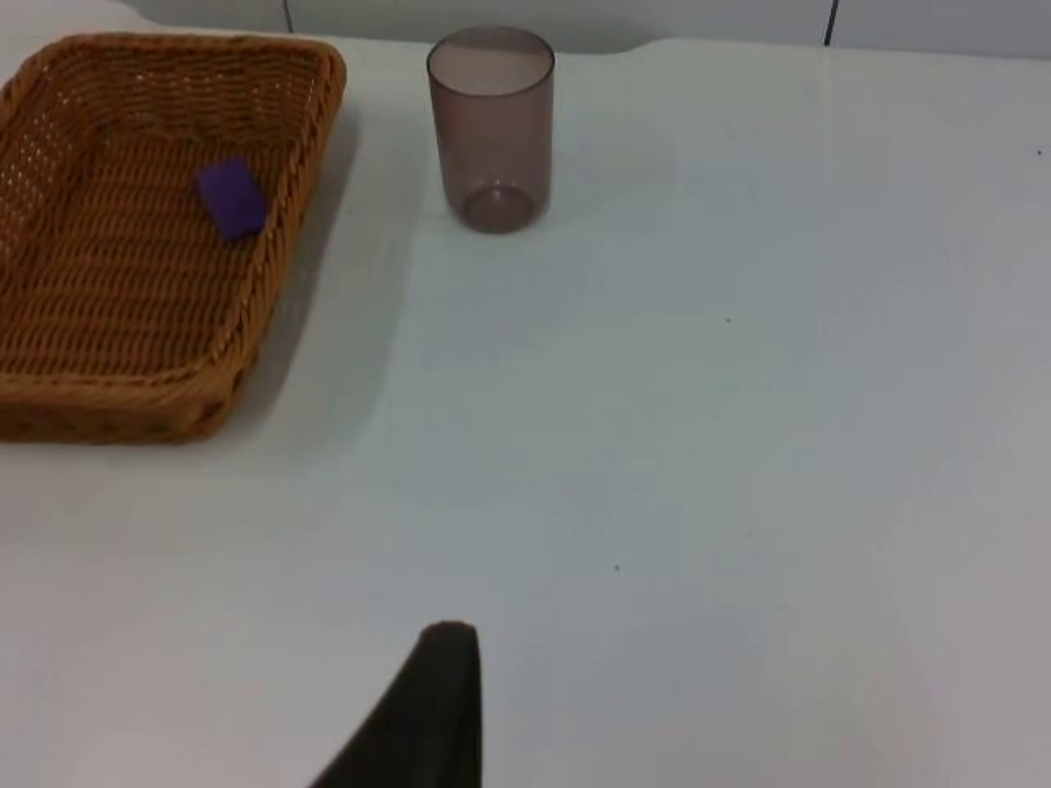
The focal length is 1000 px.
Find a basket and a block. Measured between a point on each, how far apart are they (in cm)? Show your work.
Basket: pixel (115, 403), depth ≈ 45.6 cm
Block: pixel (232, 197), depth ≈ 57.3 cm
Offset across the image ≈ 12.1 cm
Depth offset = 57.3 - 45.6 = 11.7 cm
Straight-line distance = sqrt(offset across the image^2 + depth offset^2) = sqrt(12.1^2 + 11.7^2) = 16.8 cm
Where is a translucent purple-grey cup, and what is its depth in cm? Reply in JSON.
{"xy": [490, 130], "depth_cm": 53.1}
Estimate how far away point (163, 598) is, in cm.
43.9
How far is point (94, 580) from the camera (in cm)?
44.6
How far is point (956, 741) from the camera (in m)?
0.390
